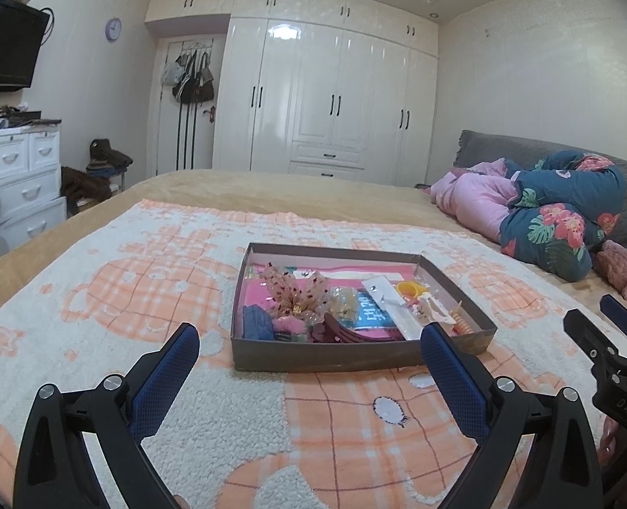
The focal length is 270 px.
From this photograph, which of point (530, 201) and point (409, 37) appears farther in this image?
point (409, 37)

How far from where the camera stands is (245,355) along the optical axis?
220 mm

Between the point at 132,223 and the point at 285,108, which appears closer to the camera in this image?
the point at 132,223

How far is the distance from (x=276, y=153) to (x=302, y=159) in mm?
276

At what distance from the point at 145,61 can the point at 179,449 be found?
11.558 ft

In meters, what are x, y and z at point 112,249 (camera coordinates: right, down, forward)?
(-0.352, -0.008, 0.384)

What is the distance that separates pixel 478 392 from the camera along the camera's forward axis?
0.202 ft

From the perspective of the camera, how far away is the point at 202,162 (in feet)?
9.662

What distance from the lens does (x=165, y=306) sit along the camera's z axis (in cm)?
28.6

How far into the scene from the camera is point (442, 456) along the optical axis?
0.148 metres

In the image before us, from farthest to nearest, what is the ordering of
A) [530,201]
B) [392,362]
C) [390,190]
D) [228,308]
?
[390,190]
[530,201]
[228,308]
[392,362]

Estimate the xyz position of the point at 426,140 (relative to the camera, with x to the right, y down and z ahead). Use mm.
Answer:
(1311, -1310, 2758)

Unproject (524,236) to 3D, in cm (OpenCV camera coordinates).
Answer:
(64.1, -5.3, 64.2)

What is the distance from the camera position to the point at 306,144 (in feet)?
8.570

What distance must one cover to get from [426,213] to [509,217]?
0.399 metres

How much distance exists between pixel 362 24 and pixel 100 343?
331.1 cm

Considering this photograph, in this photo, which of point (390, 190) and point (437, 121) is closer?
point (390, 190)

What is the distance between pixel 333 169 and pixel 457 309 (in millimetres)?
2599

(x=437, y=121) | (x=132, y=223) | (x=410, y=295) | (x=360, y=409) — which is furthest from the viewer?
(x=437, y=121)

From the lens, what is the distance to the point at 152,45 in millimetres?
2061

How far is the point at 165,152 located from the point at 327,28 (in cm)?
237.3

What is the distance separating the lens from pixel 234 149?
2.506 m

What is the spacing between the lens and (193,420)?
0.528ft
